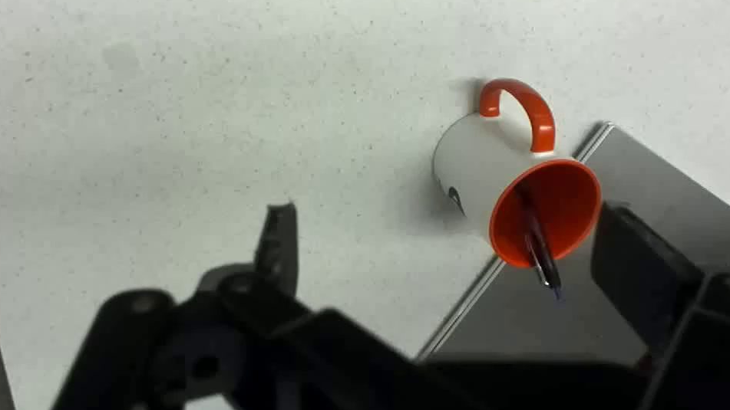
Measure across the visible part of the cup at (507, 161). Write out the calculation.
Physical size ≈ 12.4 cm
Endpoints: (469, 115), (577, 246)
Size in the image = sqrt((577 - 469)^2 + (246 - 115)^2) = 170 px
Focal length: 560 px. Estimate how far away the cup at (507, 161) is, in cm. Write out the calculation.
Depth = focal length * physical size / size in the image = 560 * 12.4 / 170 = 40.8 cm
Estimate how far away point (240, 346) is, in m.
0.112
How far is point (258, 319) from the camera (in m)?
0.104
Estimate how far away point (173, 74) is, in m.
0.383
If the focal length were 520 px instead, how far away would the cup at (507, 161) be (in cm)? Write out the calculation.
Depth = focal length * physical size / size in the image = 520 * 12.4 / 170 = 37.9 cm
